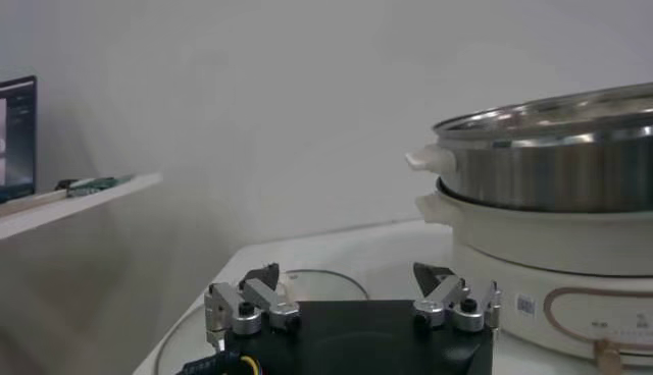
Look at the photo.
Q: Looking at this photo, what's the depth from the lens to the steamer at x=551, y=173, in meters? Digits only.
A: 0.259
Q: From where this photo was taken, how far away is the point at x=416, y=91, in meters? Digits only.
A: 0.666
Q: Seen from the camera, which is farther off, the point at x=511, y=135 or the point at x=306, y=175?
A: point at x=306, y=175
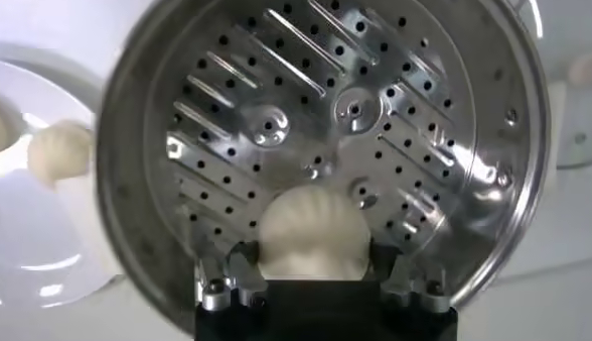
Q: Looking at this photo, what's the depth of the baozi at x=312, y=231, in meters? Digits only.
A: 0.219
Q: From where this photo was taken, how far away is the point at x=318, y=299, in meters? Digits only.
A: 0.150
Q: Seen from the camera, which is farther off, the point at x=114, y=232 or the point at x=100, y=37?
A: point at x=100, y=37
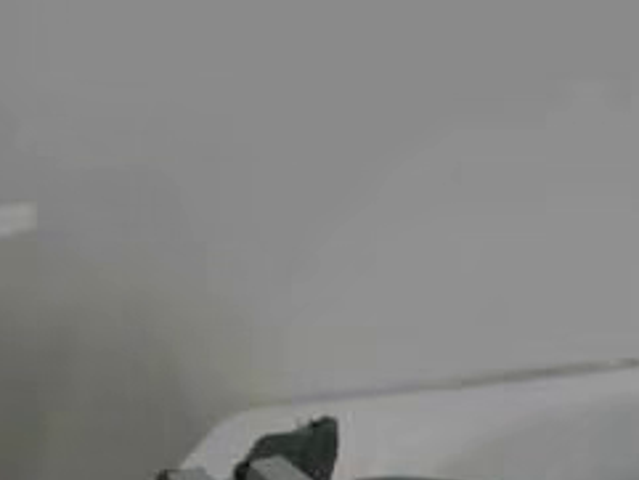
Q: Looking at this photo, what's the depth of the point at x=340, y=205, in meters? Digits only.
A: 0.736
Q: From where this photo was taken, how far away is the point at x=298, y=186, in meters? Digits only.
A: 0.741
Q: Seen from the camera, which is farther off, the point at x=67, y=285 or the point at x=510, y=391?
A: point at x=67, y=285
